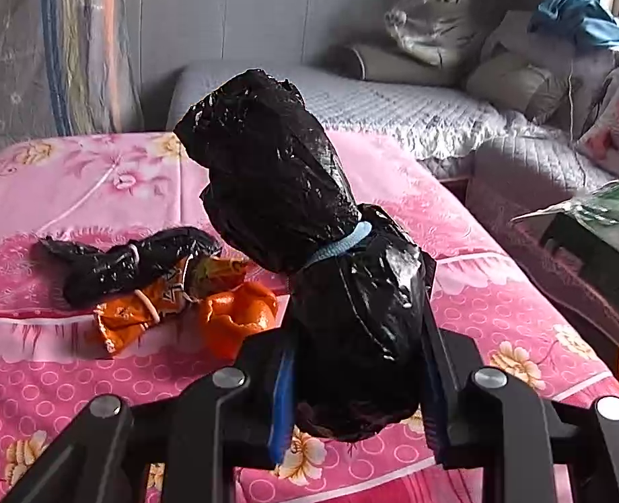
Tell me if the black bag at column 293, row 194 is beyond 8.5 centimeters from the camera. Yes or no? yes
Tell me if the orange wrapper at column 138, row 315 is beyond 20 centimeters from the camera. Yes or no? yes
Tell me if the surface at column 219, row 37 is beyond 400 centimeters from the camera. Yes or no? no
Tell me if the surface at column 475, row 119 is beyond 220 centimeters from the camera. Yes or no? no
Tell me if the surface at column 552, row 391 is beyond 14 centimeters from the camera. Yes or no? yes
